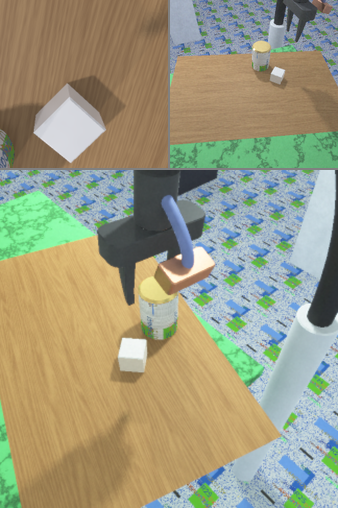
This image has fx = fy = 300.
The block at <68, 124> closer than 60 centimeters to the lens? Reply YES or NO.
YES
Looking at this photo, is the point at <94, 160> or the point at <99, 129> farther from where the picture was taken?
point at <94, 160>
From the camera, how far is the point at <89, 83>, in centimeters?
29.0
camera to the point at <166, 127> distance pls
Give it in centimeters.
31.2
From where this photo was taken, how far away is the point at <17, 54>, in centimeters?
27.5
Are the camera and the point at <71, 61> separated by more than 20 centimeters? Reply YES or NO.
YES
Looking at this photo, what's the depth of the point at <54, 46>, in centimeters?
27.7
dist the block at <68, 124> to the point at <71, 61>, in centimeters?
6.4
